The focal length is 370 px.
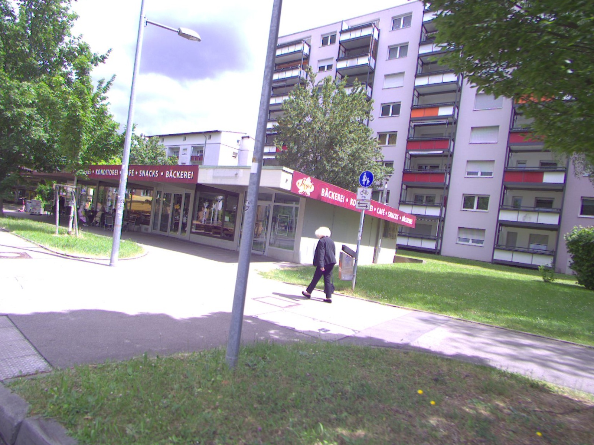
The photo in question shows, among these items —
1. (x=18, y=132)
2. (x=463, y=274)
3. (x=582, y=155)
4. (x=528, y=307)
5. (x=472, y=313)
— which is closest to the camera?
(x=582, y=155)

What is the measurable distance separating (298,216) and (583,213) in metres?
24.7

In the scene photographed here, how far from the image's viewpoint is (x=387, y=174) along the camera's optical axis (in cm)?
3095

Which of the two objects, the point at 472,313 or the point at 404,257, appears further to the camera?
the point at 404,257

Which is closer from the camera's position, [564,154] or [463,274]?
[564,154]

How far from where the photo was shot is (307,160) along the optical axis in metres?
30.1

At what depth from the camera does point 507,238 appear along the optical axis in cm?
2994

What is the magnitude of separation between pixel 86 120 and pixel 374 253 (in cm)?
1569

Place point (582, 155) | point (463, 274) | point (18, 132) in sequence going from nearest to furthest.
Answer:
1. point (582, 155)
2. point (463, 274)
3. point (18, 132)

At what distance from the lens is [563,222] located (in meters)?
26.8

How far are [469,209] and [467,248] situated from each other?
3.22 metres

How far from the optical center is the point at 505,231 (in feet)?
97.9

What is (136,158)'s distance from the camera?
54467 mm

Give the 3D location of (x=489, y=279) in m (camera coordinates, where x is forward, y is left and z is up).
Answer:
(16.57, -8.50, -2.42)

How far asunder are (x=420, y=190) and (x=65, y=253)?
103ft

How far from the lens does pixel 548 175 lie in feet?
85.9

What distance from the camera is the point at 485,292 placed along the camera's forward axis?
11.9 meters

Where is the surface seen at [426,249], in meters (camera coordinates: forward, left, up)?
(31.71, -10.99, -2.24)

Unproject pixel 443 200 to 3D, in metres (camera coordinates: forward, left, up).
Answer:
(31.44, -12.25, 1.75)

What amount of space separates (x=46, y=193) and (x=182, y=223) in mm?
21359

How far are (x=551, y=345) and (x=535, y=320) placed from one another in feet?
6.79

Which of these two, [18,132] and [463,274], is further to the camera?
[18,132]

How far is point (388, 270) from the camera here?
53.7 feet
